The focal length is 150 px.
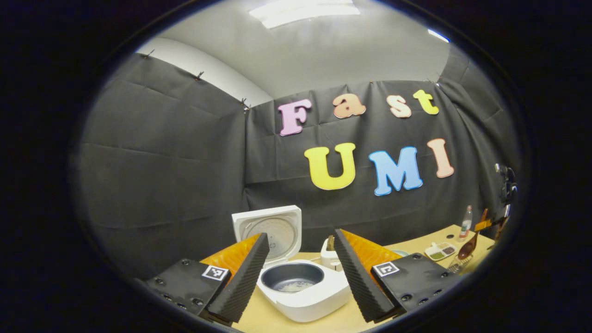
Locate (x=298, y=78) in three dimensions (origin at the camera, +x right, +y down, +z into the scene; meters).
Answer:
(0.045, -1.948, 2.380)

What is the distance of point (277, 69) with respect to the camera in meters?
2.095

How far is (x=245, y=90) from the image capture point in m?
2.226

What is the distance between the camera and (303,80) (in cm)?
241.5

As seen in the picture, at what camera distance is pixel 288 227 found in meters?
0.518

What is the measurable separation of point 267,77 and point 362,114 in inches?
89.99

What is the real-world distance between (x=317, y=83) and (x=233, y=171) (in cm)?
254.2

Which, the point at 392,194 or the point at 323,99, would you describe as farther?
the point at 323,99

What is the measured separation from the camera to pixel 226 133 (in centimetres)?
112.2

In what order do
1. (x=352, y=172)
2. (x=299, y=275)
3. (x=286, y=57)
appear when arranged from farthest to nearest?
(x=286, y=57) > (x=352, y=172) > (x=299, y=275)

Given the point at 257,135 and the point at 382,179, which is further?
the point at 257,135

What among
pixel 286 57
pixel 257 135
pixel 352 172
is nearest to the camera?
pixel 352 172

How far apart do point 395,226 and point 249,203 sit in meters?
1.090

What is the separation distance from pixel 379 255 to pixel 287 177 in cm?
99.7

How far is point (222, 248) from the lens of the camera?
2.569ft

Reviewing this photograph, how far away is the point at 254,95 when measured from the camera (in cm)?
244.7

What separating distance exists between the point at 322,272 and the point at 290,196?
675 mm

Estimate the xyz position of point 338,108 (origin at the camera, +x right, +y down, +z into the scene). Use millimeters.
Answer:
(339, -532, 1060)

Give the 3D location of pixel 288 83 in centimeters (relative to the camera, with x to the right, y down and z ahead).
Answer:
(-14.7, -192.5, 251.1)

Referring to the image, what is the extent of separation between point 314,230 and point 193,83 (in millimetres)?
1554

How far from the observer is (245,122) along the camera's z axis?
1.392 meters

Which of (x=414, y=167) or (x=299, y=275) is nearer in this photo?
(x=299, y=275)

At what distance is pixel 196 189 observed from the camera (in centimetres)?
76.1
